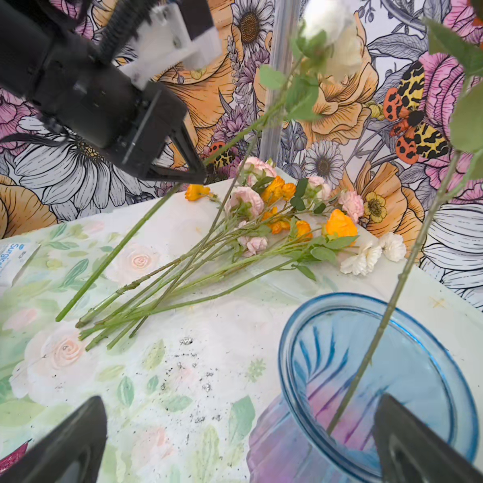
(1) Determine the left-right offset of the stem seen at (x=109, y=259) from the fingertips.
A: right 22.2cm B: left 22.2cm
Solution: B
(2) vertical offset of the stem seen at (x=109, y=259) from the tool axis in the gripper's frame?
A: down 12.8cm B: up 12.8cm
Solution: A
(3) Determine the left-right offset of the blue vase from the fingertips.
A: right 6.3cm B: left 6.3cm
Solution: A
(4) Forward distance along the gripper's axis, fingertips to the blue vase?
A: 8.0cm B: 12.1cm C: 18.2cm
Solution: A
